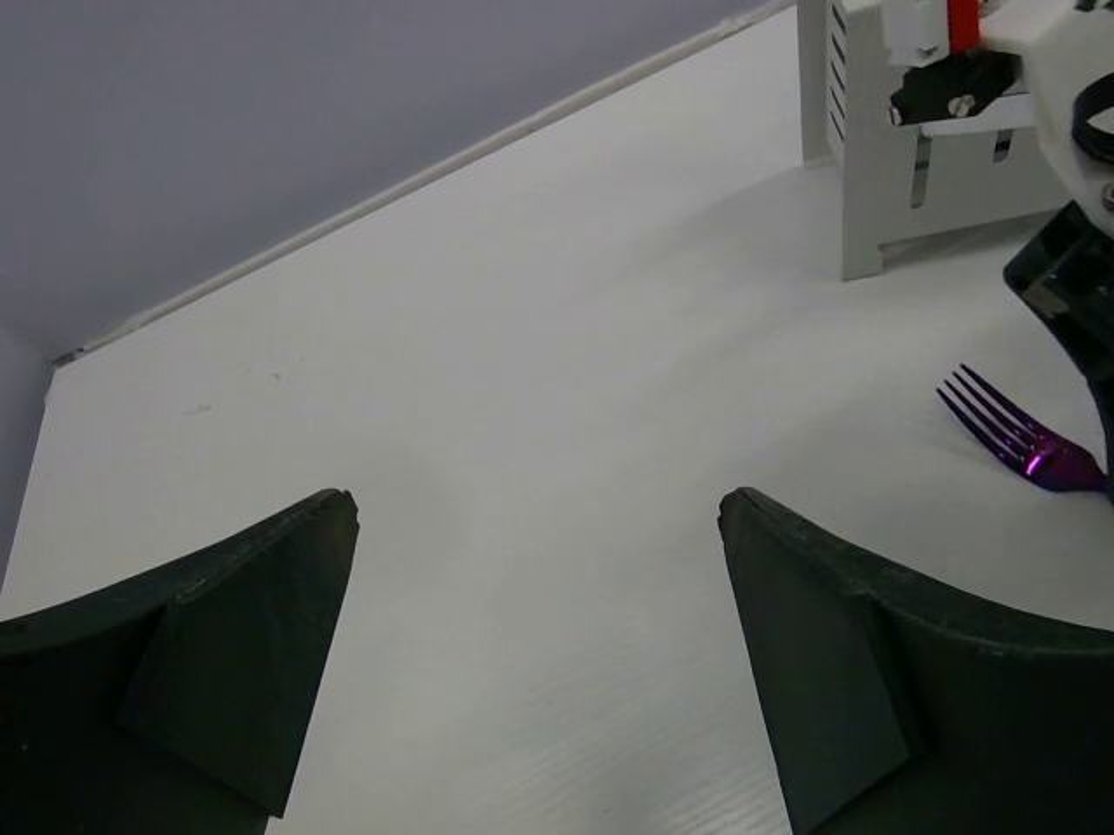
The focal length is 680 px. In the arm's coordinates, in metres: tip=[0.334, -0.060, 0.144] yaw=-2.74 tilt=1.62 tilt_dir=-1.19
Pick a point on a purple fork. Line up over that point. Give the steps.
Purple fork: at (1041, 456)
Where the gripper would land: (662, 704)
Offset right in the image ≈ 0.152 m
Offset up in the image ≈ 0.069 m
Image right, in the arm's axes = (cos(yaw), sin(yaw)) = (cos(-2.74), sin(-2.74)) = (-0.920, -0.391)
Image up, in the arm's axes = (-sin(yaw), cos(yaw)) = (0.391, -0.920)
Move = offset right × image right + offset up × image up = 0.152 × (-0.920, -0.391) + 0.069 × (0.391, -0.920) = (-0.113, -0.123) m
Goal = tip + move = (0.334, -0.060) + (-0.113, -0.123) = (0.221, -0.183) m
Distance to move = √((-0.113)² + (-0.123)²) = 0.167 m
Lined up before the move (within 0.02 m)? 0.167 ≥ 0.02, so no
